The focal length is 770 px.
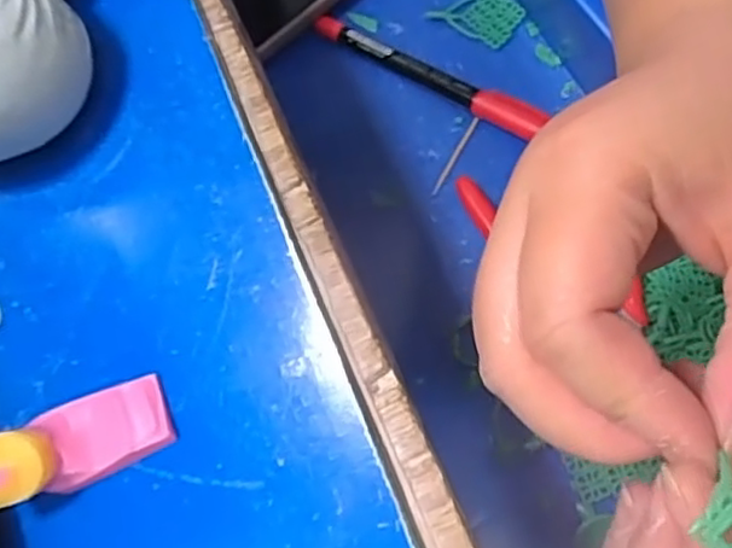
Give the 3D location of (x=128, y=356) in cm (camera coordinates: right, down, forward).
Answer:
(-6.3, 2.2, 22.3)

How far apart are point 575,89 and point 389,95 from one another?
9.0cm

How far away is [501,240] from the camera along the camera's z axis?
166 mm

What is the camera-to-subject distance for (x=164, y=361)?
0.220m

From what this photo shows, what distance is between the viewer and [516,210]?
6.37 inches

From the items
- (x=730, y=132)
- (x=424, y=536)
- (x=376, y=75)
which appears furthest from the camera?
(x=376, y=75)

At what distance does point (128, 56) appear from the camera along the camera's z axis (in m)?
0.242

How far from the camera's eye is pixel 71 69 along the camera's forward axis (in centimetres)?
22.1

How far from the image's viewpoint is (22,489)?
205 millimetres

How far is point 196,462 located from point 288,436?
25mm

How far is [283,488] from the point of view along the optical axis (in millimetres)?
205

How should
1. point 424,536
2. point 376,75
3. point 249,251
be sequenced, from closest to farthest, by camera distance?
point 424,536 < point 249,251 < point 376,75

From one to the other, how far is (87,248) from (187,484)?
0.242ft

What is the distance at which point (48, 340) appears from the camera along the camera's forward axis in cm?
23.1

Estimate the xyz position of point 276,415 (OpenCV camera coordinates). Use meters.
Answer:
(-0.022, 0.037, 0.209)

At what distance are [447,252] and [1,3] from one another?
20.0 centimetres

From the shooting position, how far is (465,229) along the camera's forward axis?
0.349 meters

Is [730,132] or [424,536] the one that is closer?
[730,132]

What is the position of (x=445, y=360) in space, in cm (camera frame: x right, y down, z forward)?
(3.5, 3.7, 33.6)

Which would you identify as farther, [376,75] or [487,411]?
[376,75]

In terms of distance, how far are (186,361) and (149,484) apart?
3.3 cm

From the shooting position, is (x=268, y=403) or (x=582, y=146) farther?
(x=268, y=403)

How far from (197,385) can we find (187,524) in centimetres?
3.5
